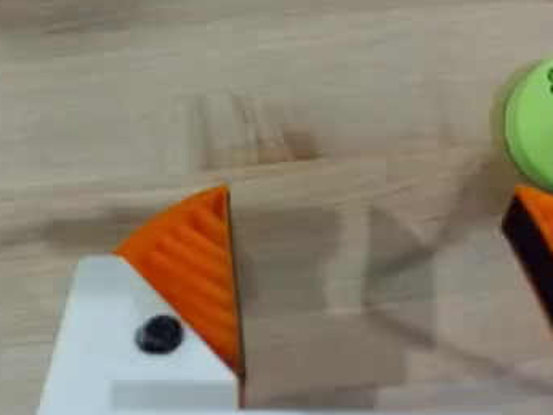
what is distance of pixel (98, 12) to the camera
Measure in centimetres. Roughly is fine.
26 cm.
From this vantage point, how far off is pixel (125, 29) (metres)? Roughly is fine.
0.26 m.
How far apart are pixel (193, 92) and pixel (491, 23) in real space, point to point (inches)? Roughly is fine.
6 in.
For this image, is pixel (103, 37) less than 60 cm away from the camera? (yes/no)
Yes.
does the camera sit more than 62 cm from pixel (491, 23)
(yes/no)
No.
